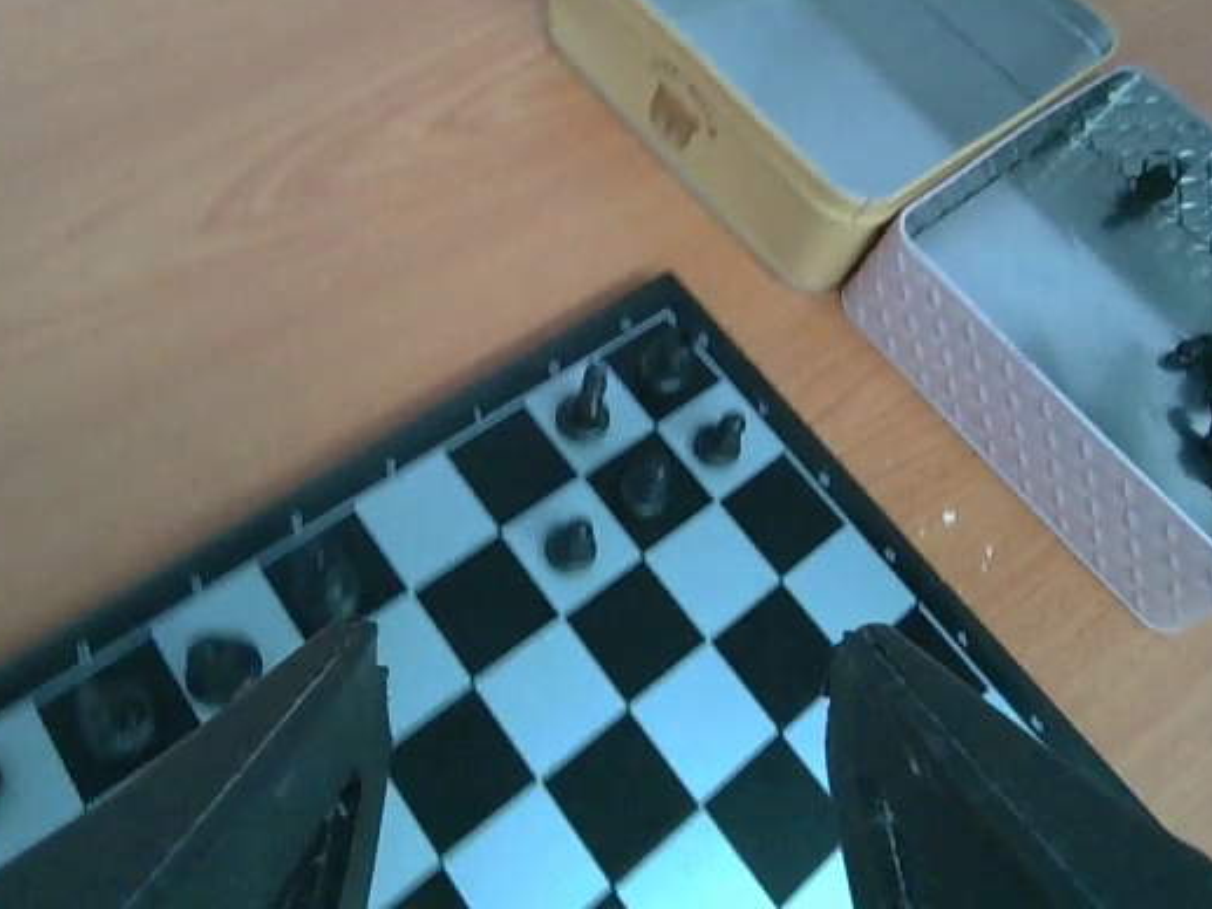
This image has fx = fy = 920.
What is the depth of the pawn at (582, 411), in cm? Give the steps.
Actual size ≈ 2.0 cm
Edge pixels: (582, 378), (582, 439)
Size in the image = 439 - 378 = 61 px
Depth = focal length · actual size / size in the image = 920 · 2.0 / 61 = 30.2 cm
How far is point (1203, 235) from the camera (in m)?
0.405
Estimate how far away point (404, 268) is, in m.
0.337
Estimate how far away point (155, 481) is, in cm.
28.4
